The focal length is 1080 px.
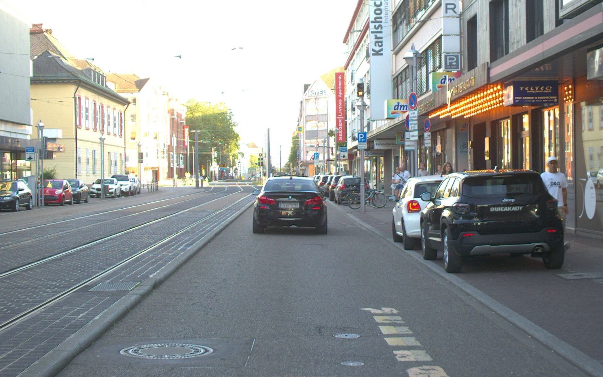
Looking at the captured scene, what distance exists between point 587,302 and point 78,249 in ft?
36.5

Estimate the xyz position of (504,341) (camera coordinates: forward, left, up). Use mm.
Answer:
(10092, -1921, -1454)

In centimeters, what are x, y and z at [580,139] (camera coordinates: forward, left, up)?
(2447, -640, 101)

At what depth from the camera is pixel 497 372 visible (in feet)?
27.8

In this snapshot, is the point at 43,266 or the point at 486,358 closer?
the point at 486,358

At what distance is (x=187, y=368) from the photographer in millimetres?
8513

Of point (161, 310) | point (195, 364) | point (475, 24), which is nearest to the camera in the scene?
point (195, 364)

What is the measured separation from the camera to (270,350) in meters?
9.36

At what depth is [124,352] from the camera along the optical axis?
9287mm

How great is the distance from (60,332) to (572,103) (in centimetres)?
1778

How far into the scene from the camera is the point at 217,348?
942cm

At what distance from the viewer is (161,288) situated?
13646 mm

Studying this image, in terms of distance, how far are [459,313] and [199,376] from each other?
183 inches

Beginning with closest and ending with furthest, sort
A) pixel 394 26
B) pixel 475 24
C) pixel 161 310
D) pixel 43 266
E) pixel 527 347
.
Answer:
pixel 527 347 → pixel 161 310 → pixel 43 266 → pixel 475 24 → pixel 394 26

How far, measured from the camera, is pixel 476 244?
51.9 feet

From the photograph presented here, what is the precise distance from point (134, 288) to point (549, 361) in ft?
20.4

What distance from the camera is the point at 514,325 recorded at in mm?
11188

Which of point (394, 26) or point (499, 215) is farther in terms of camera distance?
point (394, 26)

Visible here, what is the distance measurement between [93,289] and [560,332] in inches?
238

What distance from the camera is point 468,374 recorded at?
8.31 meters

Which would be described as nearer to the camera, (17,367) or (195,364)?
(17,367)

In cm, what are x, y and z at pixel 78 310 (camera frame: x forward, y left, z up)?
(1153, 237, -134)

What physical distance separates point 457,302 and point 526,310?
1.18 meters
